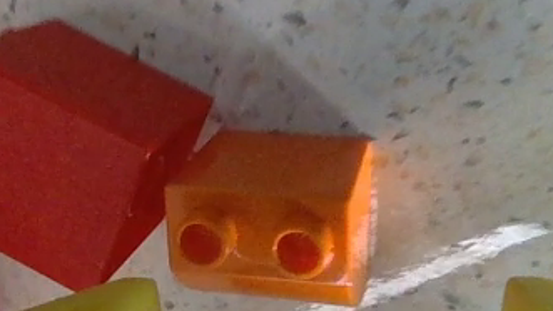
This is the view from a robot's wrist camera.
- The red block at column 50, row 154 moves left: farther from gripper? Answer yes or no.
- Yes.
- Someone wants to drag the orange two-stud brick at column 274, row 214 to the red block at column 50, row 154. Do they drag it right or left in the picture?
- Left.
